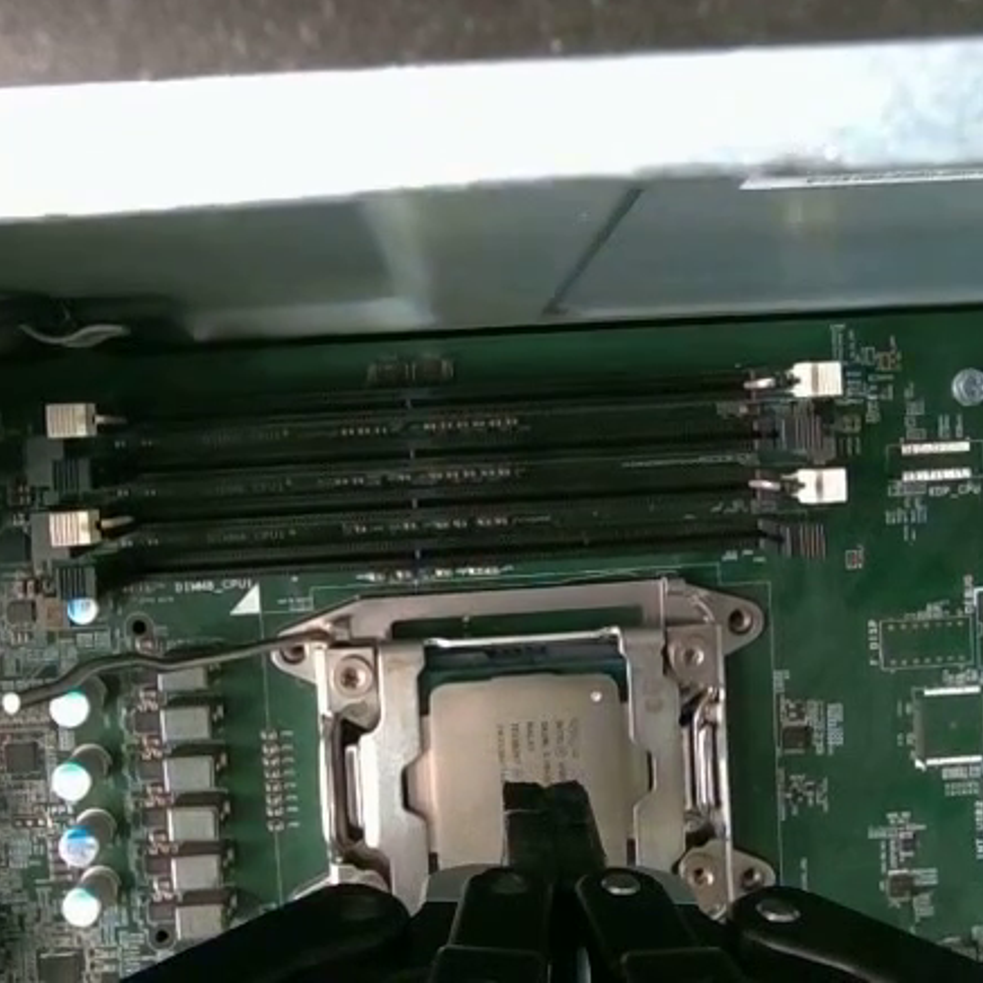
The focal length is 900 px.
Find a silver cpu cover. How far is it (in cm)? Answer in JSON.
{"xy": [420, 751], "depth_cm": 18.0}
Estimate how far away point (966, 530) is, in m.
0.190
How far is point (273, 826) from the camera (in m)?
0.187
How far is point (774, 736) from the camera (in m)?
0.190
